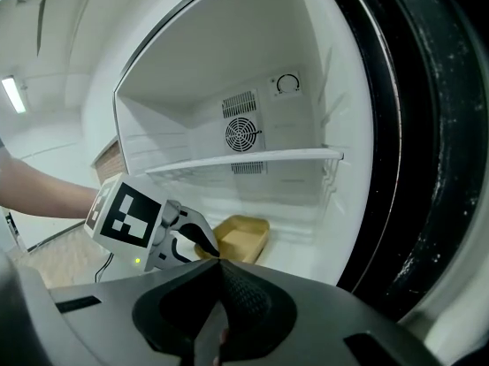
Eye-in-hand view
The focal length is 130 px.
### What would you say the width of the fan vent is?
8.0 centimeters

